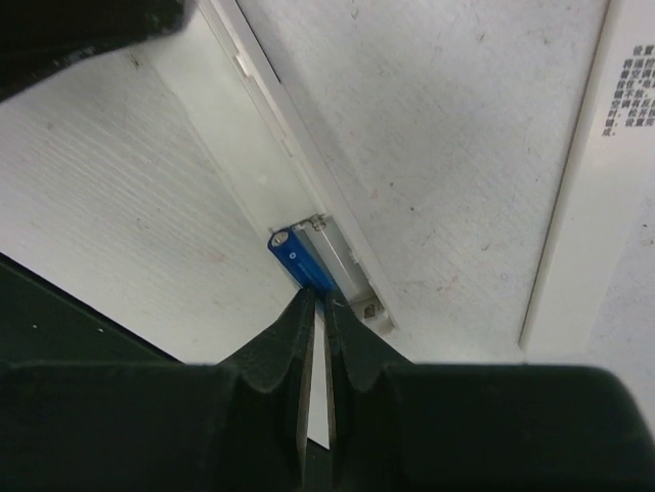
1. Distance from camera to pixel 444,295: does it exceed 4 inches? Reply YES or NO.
YES.
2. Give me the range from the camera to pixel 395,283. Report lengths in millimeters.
174 millimeters.
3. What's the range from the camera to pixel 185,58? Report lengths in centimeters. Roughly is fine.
13 centimeters.
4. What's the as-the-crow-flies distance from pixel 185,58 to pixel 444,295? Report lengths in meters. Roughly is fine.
0.14 meters.
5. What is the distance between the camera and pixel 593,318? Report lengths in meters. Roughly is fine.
0.17 meters.
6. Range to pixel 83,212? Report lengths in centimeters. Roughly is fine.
17 centimeters.
